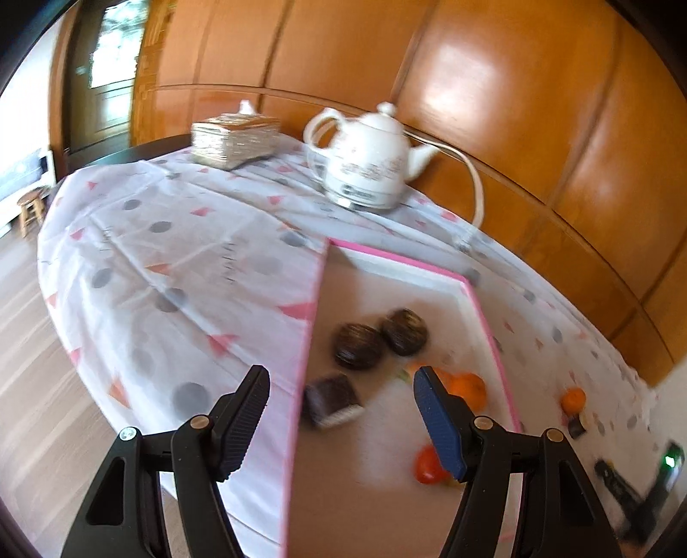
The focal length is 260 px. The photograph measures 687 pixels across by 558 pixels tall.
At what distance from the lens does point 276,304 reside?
0.238 m

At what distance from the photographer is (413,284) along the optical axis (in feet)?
1.028

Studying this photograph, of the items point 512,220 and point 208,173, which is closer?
point 208,173

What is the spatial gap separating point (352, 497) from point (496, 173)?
0.559 m

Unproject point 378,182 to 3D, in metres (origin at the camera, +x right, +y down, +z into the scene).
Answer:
(0.060, -0.188, 0.394)

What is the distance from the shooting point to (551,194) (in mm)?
369

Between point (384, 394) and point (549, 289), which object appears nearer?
point (384, 394)

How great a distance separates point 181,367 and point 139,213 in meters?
0.268

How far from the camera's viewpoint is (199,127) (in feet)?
1.267

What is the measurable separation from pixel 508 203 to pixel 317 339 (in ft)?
1.556

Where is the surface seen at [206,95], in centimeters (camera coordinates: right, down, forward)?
(-45.9, -69.0, 60.6)

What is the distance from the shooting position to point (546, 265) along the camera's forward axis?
1.446ft

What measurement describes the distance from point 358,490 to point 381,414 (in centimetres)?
6.2

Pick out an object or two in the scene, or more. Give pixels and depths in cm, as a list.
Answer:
- white teapot (369, 160): 37.3 cm
- pink-rimmed tray (458, 329): 27.9 cm
- silver tissue box (233, 140): 40.1 cm
- red tomato (427, 465): 14.3 cm

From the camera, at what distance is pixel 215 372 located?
0.567 feet

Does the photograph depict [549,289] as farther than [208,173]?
Yes

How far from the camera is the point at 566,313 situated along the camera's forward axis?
37.4 centimetres

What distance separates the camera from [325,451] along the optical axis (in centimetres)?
15.5
